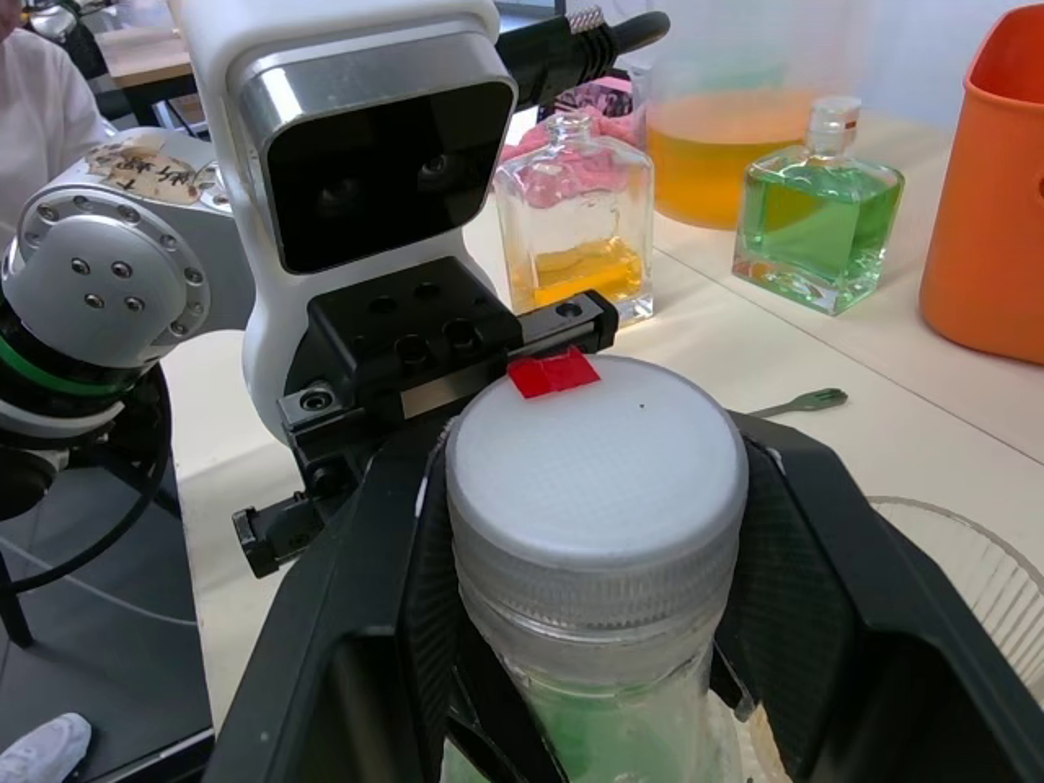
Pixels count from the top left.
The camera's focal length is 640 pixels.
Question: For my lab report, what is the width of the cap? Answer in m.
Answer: about 0.034 m

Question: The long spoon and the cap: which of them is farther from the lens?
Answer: the long spoon

